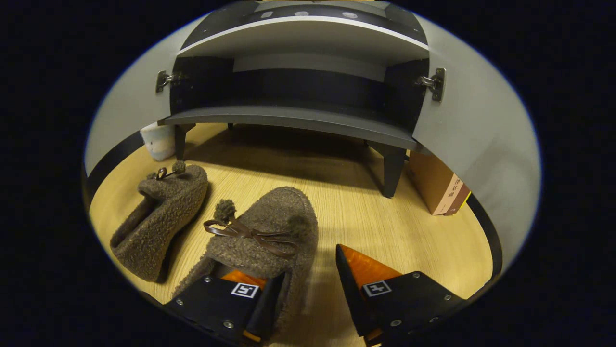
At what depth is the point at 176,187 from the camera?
0.435 ft

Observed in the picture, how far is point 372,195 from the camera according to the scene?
258 mm

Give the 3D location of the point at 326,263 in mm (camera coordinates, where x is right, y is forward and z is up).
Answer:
(20, 150, -111)

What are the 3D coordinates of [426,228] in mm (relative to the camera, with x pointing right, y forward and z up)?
(202, 194, -100)

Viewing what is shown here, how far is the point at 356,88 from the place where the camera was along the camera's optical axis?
35.7 cm

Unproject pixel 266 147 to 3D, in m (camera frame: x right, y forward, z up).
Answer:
(-0.102, 0.356, 0.081)

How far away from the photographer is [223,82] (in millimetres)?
330

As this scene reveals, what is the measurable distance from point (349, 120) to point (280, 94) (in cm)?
31.1

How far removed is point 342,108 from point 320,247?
30.3 centimetres

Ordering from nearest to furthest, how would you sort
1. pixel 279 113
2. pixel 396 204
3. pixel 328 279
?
pixel 328 279 < pixel 279 113 < pixel 396 204

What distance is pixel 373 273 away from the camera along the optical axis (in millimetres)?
80

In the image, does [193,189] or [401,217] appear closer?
[193,189]

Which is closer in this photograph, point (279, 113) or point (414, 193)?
point (279, 113)

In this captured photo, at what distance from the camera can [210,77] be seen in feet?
0.868

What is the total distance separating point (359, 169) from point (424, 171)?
14.9cm

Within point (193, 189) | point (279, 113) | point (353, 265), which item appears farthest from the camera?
point (279, 113)

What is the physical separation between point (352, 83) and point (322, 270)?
48.2 cm

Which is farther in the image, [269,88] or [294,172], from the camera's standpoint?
[269,88]

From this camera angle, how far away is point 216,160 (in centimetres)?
28.6

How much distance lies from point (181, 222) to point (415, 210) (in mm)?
365

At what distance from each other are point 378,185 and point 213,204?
296 mm

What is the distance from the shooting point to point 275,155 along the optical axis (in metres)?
0.329

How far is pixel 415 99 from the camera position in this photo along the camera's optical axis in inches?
7.29
